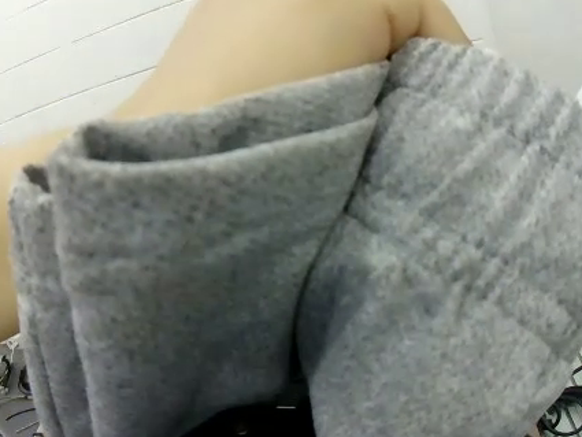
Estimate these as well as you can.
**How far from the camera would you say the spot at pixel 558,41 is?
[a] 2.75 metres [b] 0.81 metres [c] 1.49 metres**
c

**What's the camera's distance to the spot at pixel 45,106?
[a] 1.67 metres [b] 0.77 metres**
a

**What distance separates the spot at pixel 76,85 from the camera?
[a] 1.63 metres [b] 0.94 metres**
a

